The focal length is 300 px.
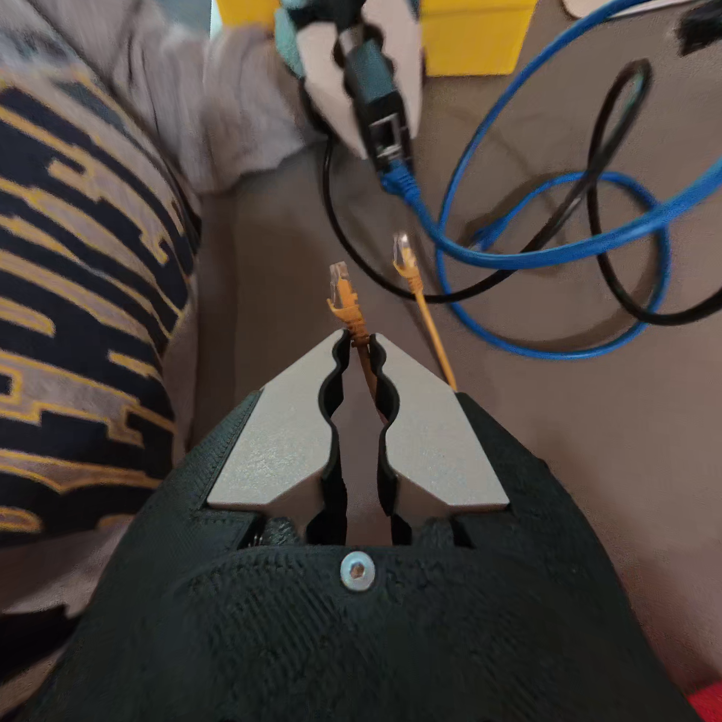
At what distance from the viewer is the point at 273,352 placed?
0.865 ft

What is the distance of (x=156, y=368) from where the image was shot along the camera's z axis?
200 mm

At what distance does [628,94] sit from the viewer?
0.263m

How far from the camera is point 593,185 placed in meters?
0.240

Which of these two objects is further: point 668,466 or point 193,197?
point 193,197

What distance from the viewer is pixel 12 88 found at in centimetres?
15.7

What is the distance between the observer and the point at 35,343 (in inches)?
5.63

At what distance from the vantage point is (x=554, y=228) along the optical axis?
0.149 m

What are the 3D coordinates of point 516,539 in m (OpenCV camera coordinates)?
(0.030, 0.034, 0.058)

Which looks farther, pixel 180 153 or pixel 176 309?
pixel 180 153

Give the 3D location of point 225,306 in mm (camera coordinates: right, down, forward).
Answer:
(-127, -51, 284)

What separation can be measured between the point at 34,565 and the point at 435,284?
0.307 meters

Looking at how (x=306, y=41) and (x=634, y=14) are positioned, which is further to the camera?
(x=634, y=14)

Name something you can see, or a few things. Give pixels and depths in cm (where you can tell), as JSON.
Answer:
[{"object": "yellow bin", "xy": [473, 39], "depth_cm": 26.6}, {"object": "dark patterned pillow", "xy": [78, 273], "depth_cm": 16.3}, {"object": "blue ethernet cord", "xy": [547, 254]}, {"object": "switch", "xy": [385, 105], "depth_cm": 14.5}]

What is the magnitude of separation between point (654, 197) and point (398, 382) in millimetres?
289

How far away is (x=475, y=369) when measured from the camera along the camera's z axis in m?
0.229

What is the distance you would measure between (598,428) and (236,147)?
37.6 cm

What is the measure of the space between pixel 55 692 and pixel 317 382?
0.075m
